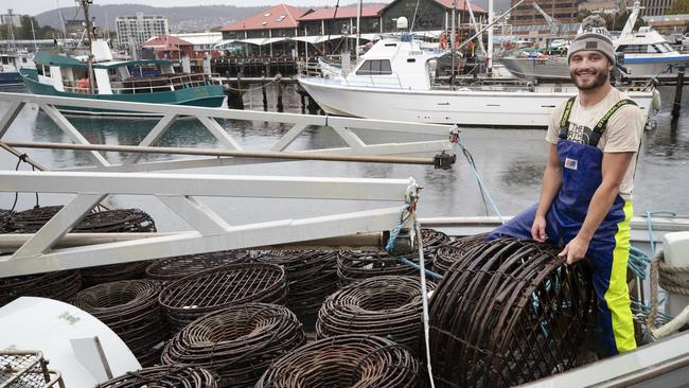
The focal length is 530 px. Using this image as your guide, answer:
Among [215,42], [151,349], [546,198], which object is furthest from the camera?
[215,42]

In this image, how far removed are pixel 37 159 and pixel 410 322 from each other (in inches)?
675

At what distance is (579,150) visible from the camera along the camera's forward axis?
2668 millimetres

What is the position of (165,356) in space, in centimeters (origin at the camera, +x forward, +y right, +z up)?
(322, -108, -99)

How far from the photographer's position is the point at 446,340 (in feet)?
9.14

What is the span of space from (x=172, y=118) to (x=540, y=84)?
71.7 feet

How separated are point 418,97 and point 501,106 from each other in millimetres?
3184

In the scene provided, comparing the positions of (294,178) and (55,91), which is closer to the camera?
(294,178)

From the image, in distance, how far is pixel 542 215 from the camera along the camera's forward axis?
293cm

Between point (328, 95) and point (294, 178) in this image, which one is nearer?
point (294, 178)

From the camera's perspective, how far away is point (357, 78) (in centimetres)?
2217

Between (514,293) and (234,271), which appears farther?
(234,271)

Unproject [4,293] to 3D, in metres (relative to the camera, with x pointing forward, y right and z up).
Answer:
(4.21, -2.70, -0.79)

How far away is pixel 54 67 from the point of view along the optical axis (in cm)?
2928

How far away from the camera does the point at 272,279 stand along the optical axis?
14.2ft

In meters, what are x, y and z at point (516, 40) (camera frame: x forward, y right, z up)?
(61.72, 20.05, 17.83)

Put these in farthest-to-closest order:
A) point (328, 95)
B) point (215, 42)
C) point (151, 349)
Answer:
point (215, 42) > point (328, 95) > point (151, 349)

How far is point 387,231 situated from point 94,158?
4143 mm

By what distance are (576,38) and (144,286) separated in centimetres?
363

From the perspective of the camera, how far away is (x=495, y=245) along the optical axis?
287 centimetres

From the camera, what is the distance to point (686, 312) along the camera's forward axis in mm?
2803

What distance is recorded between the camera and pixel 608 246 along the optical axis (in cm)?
267

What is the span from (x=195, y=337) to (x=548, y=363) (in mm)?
2075
